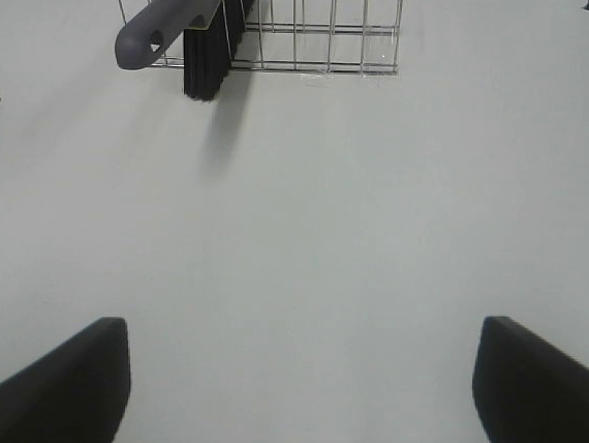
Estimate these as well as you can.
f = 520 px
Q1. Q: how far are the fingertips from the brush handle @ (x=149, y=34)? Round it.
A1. My estimate: 0.33 m.

